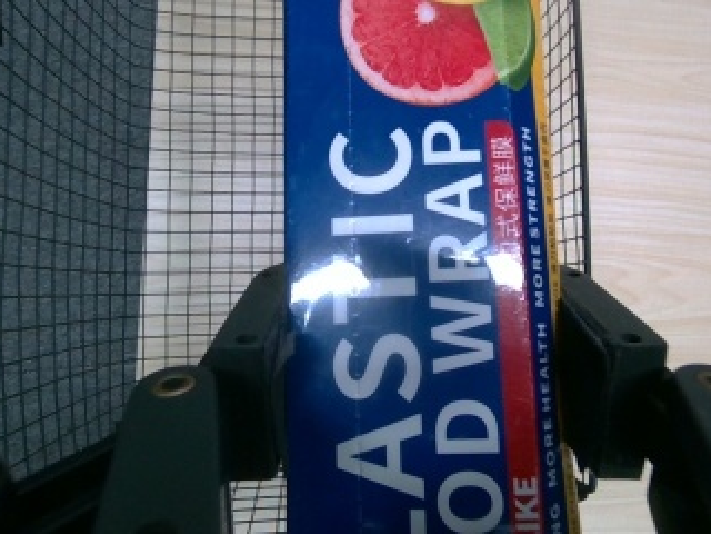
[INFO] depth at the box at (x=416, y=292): 70 mm.
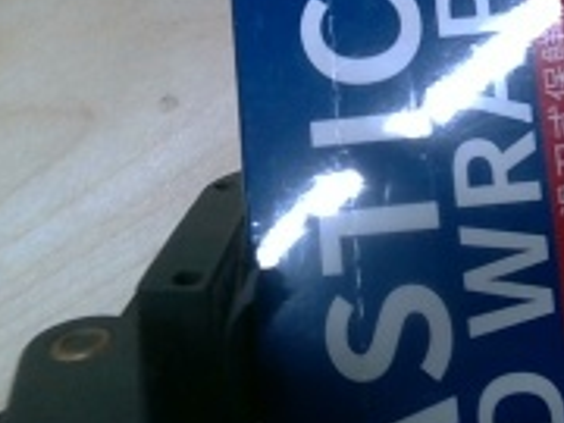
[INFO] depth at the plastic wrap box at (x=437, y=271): 69 mm.
